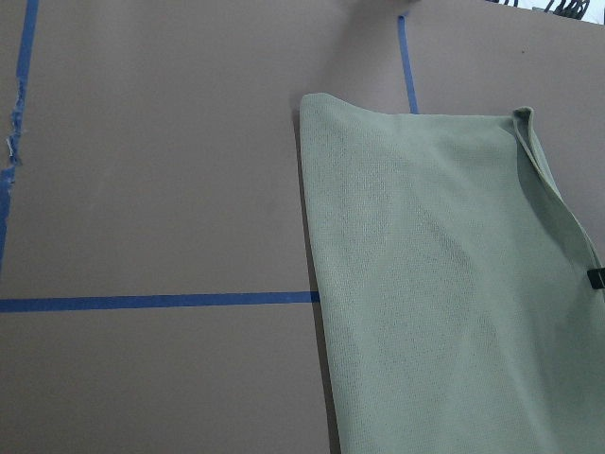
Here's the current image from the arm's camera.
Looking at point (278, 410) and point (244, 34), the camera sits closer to point (278, 410).
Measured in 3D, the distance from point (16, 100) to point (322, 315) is 32.8 cm.
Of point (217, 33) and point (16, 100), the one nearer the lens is point (16, 100).
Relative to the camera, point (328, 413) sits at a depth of 37.2 cm.
